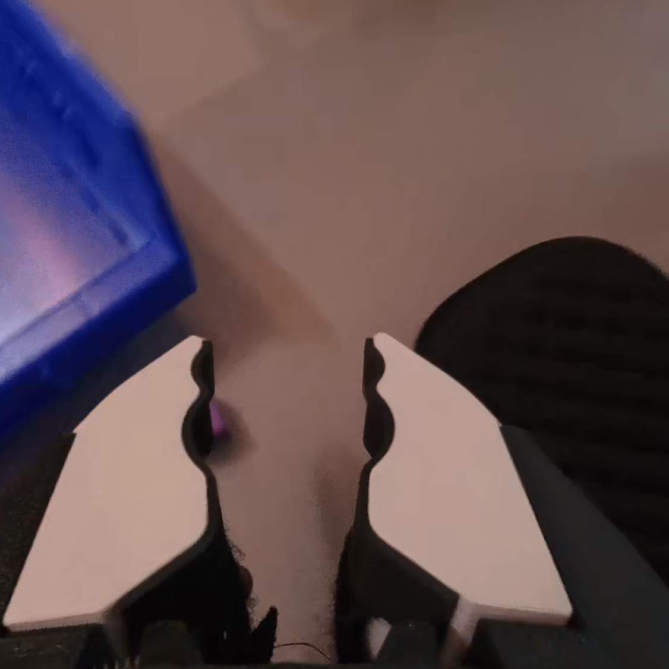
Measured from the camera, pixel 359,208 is 9.7 in away.
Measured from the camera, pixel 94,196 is 8.9 in away.
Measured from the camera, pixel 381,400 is 4.0 in away.
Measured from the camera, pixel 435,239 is 9.6 in away.
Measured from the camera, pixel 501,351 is 8.1 in away.
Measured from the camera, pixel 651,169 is 10.6 in away.
